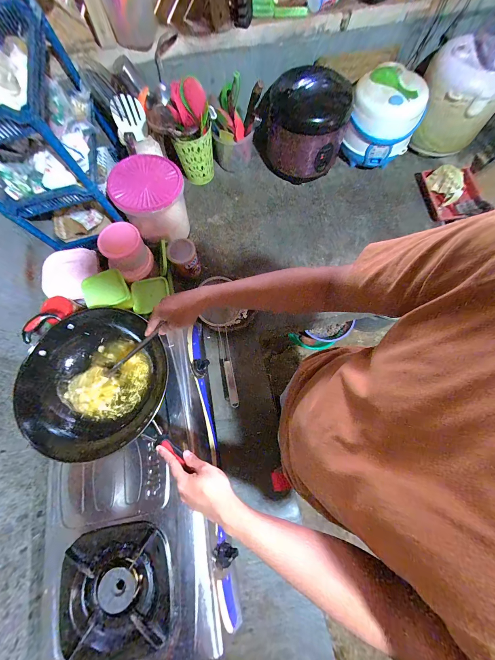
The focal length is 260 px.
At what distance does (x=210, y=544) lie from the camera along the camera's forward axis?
556 millimetres

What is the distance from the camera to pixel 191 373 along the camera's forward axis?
2.216 feet

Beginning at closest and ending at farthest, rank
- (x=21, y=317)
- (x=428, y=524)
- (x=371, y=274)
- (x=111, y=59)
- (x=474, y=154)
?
(x=428, y=524) → (x=371, y=274) → (x=21, y=317) → (x=111, y=59) → (x=474, y=154)

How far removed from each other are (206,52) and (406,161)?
2.382ft

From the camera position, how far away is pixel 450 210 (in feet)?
2.891

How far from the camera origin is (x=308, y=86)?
73.6 centimetres

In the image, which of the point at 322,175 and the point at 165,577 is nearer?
the point at 165,577

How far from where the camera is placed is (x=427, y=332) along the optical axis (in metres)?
0.247

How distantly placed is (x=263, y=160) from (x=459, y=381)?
0.999 meters

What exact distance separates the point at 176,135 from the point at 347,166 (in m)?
0.598

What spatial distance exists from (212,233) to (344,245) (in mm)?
453

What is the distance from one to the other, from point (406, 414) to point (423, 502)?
7.3cm

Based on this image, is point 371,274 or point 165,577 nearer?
point 371,274

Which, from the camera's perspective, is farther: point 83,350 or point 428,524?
point 83,350

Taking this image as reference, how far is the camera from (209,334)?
78.3 cm

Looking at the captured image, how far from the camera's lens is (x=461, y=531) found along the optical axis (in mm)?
196

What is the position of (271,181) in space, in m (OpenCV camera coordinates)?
(0.092, -0.561, 0.984)

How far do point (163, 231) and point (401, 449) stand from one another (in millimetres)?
797

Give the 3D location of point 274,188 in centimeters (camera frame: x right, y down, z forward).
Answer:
(9.9, -51.4, 94.5)

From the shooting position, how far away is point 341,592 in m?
0.318

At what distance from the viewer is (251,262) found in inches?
34.26

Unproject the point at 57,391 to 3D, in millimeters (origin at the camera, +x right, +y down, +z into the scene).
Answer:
(-427, 138, 586)

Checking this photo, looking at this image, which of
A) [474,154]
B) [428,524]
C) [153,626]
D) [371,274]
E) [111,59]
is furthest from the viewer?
[474,154]
